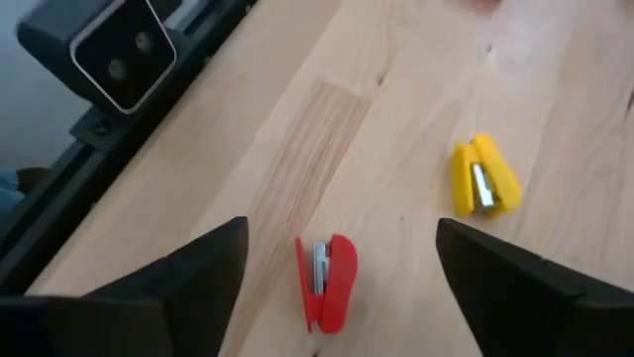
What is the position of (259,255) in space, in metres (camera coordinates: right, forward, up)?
(-0.026, 0.149, -0.035)

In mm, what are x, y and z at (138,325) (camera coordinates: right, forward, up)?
(-28, 51, -23)

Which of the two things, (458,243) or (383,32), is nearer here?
(458,243)

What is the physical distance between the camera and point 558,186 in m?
0.169

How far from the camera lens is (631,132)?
18.3 centimetres

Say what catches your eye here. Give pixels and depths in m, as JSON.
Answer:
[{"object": "red stapler", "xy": [325, 283], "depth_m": 0.132}]

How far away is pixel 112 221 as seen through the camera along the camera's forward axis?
0.495 feet

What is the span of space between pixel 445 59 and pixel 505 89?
0.039 metres

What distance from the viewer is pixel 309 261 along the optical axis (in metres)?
0.140

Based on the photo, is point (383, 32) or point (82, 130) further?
point (383, 32)

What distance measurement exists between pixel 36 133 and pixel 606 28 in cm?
34.6

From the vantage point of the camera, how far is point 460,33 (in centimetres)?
20.2

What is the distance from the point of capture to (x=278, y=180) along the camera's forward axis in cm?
16.2

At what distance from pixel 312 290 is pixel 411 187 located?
0.072m

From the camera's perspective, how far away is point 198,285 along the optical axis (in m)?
0.070

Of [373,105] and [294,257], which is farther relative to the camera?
[373,105]

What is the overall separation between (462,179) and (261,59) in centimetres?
12.8

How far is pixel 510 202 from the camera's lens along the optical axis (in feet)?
0.486
